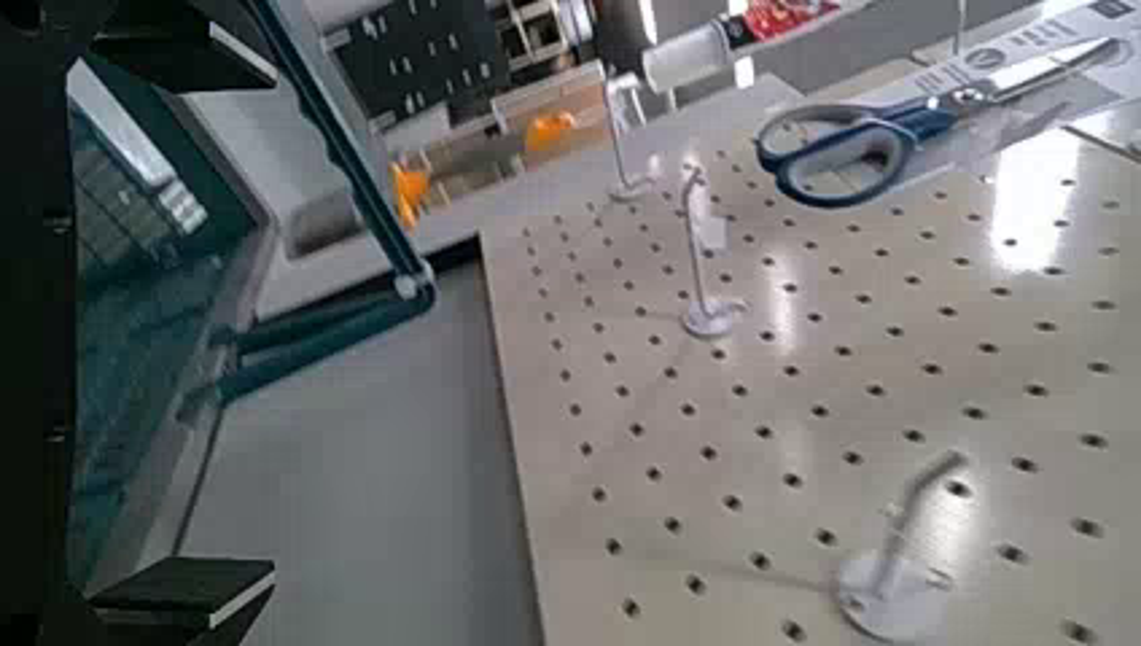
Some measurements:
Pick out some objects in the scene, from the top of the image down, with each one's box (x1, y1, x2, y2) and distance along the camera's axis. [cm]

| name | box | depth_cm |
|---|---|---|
| white paper roll | [643, 24, 729, 92] | 40.6 |
| blue-handled scissors | [756, 38, 1117, 210] | 27.4 |
| orange plastic object | [525, 110, 576, 151] | 43.4 |
| beige pegboard | [484, 132, 1141, 646] | 27.8 |
| orange plastic object | [390, 162, 428, 231] | 43.4 |
| white pegboard hook | [681, 167, 748, 339] | 34.8 |
| white pegboard hook | [837, 450, 969, 643] | 21.7 |

